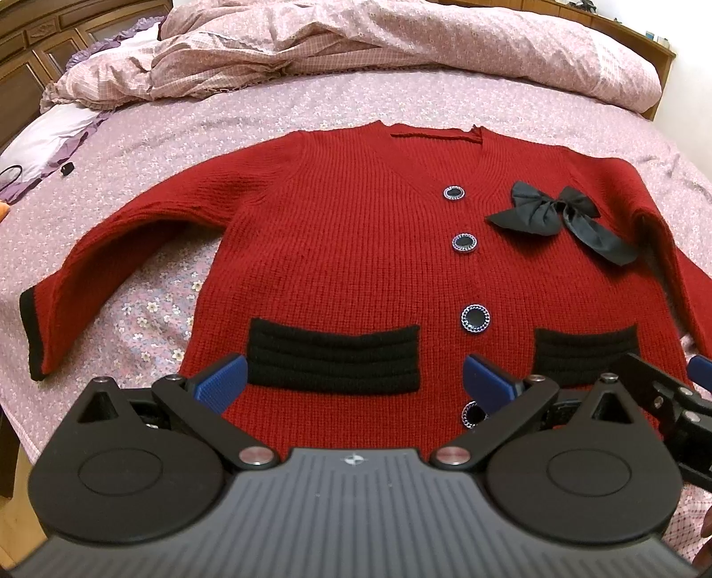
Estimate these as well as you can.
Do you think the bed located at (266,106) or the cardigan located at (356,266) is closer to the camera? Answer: the cardigan
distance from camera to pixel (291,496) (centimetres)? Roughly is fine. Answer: roughly 5 centimetres
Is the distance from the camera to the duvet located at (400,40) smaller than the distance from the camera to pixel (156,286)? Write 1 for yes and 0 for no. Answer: 0
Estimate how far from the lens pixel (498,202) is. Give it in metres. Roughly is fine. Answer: roughly 0.31 metres
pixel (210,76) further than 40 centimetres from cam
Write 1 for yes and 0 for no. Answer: 1
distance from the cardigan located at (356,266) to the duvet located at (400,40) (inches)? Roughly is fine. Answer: roughly 24 inches
